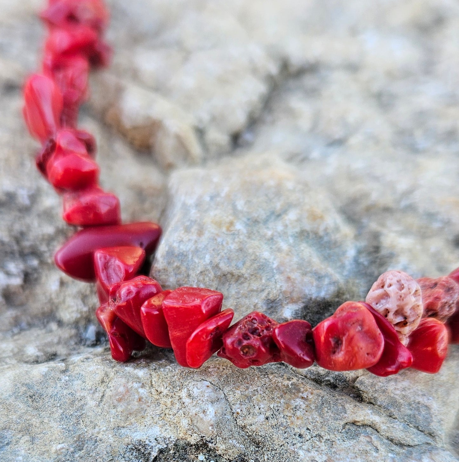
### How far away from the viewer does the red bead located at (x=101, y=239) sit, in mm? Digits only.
81

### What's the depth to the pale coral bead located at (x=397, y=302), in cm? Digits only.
6.9

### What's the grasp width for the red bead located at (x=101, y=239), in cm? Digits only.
0.7

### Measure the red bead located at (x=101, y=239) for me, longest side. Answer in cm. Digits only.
1.4

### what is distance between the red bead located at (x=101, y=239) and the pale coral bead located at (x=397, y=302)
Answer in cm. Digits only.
3.7

